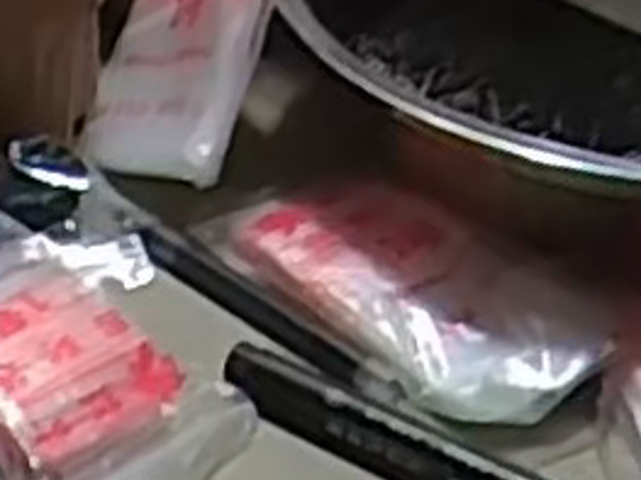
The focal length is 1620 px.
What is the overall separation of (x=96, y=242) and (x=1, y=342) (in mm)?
81

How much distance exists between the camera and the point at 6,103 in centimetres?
55.2

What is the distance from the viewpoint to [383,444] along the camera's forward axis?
1.454 ft

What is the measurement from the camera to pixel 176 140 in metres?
0.52

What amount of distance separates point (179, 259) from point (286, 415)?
0.08 metres

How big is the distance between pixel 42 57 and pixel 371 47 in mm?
123

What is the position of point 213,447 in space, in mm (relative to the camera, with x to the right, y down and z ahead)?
(-29, 56, 443)

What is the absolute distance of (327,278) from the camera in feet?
1.63

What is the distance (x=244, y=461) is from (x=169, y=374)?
0.110 feet

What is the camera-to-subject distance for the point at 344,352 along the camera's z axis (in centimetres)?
48.2

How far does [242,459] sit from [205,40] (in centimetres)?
15.5

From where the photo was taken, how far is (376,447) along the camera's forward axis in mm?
444

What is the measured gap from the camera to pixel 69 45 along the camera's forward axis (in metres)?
0.56

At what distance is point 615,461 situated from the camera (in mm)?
452

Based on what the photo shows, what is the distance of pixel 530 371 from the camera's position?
45.8 centimetres

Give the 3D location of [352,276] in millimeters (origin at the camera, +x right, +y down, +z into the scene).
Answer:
(9, 11, 495)

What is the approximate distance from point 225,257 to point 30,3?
0.11 meters

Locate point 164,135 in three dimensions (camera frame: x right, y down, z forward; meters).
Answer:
(-0.050, -0.034, 0.524)

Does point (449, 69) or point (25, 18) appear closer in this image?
point (25, 18)
